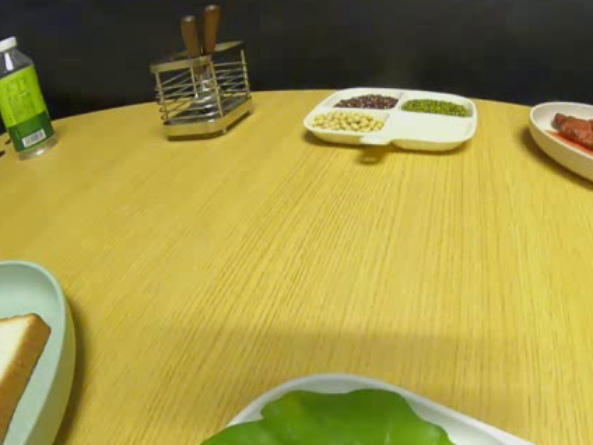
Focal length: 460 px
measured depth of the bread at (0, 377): 19.5 cm
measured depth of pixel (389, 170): 37.2 cm
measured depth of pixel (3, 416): 18.5 cm
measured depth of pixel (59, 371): 19.0 cm
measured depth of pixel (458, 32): 55.8 cm
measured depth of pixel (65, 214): 39.5 cm
